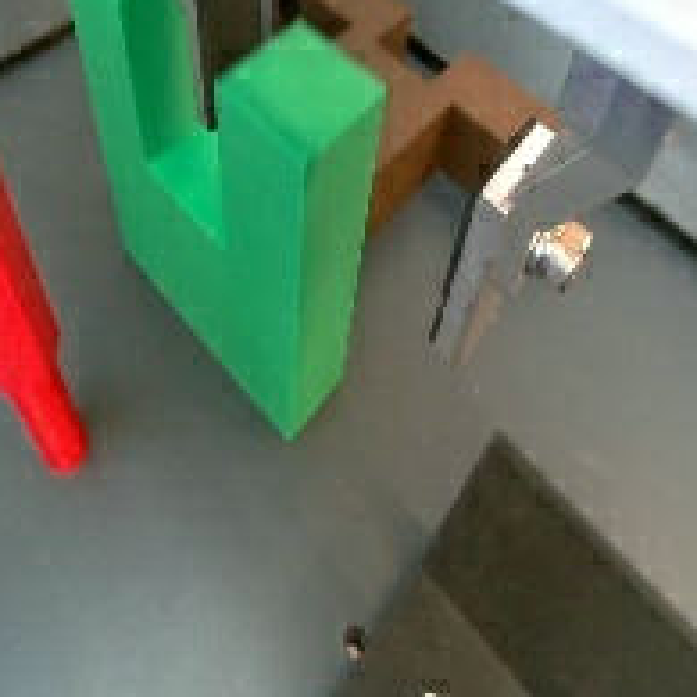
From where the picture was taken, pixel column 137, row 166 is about 184 mm away.
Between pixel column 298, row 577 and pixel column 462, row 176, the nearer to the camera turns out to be pixel column 298, row 577.
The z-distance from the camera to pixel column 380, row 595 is 185 mm.
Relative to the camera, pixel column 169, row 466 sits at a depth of 193 mm.
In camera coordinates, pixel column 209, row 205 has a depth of 175 mm.
